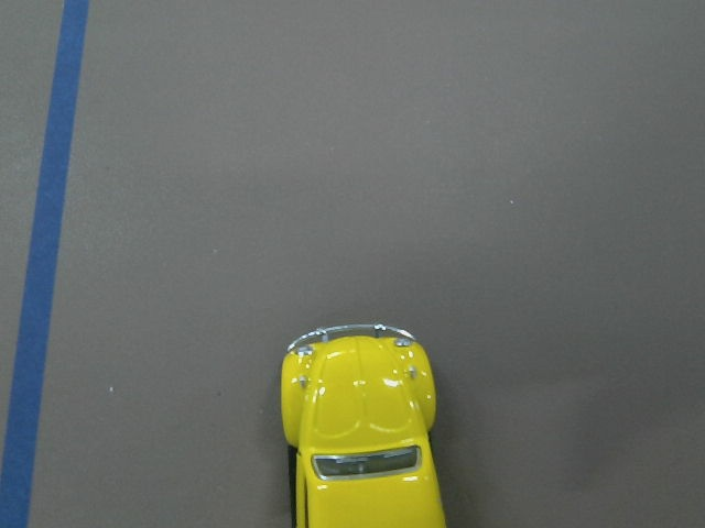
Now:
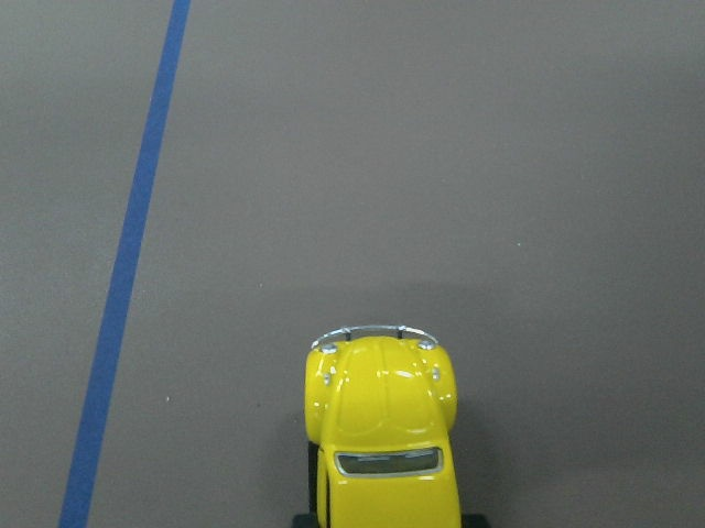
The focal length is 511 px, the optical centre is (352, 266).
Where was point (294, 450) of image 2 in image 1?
[262, 442]
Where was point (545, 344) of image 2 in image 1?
[537, 317]
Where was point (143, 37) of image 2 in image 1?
out of view
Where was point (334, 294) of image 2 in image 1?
[302, 261]
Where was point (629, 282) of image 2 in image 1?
[628, 245]
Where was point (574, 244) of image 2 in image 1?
[571, 201]
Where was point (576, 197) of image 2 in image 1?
[576, 144]
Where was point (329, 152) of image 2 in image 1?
[293, 82]
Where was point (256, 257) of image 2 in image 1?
[208, 216]
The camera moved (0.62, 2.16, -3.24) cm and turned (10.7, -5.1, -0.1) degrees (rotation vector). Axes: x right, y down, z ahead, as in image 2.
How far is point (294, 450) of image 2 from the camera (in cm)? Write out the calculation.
Match in image 1: (262, 442)
Lens distortion: small
Without the rotation = (262, 442) rotated by (-10.7, 5.1, 0.1) degrees = (302, 554)
Shift in y = 554 − 450 = 104 px
Pixels from centre = 554 − 266 = 288 px
Depth = (focal length × move down − pixels from centre × move ahead) / shift = (511 × 2.16 − 288 × (-3.24)) / 104 = (1103.76 − (-933.12)) / 104 = 2036.88 / 104 = 19.6 cm
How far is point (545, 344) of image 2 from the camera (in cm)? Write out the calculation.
Match in image 1: (537, 317)
Lens distortion: small
Without the rotation = (537, 317) rotated by (-10.7, 5.1, 0.1) degrees = (599, 421)
Shift in y = 421 − 344 = 77 px
Pixels from centre = 421 − 266 = 155 px
Depth = (focal length × move down − pixels from centre × move ahead) / shift = (511 × 2.16 − 155 × (-3.24)) / 77 = (1103.76 − (-502.2)) / 77 = 1605.96 / 77 = 20.9 cm
